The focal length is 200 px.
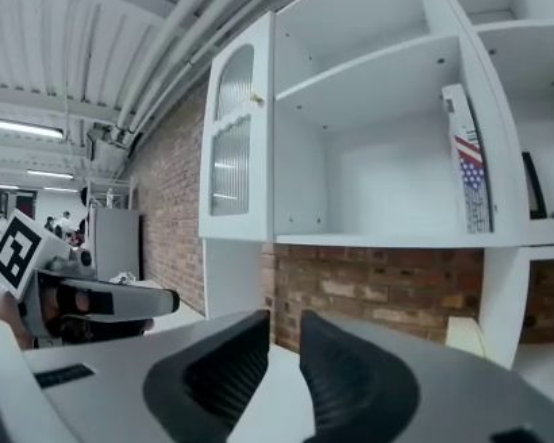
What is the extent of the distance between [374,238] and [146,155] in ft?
9.174

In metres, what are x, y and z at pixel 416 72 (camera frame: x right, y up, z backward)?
(0.263, 0.278, -0.279)

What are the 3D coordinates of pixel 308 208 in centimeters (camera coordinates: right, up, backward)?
(8.1, 3.2, -51.3)

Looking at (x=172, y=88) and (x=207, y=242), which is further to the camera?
(x=172, y=88)

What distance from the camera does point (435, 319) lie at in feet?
1.415

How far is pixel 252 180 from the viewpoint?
17.14 inches

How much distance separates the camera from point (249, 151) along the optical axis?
45.4 cm

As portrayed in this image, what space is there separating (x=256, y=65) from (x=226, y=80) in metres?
0.156

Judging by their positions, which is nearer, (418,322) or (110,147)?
(418,322)

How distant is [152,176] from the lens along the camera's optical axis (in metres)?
2.021

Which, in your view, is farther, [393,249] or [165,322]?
[165,322]

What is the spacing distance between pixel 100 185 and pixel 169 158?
156.2 cm

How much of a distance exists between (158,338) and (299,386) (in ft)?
2.351

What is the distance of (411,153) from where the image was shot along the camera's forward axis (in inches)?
17.03

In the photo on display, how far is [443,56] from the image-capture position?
0.223 m

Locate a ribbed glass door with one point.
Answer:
(234, 157)

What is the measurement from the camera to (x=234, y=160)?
0.496 meters

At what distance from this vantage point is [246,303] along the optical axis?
0.709 metres

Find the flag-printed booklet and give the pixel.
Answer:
(470,177)
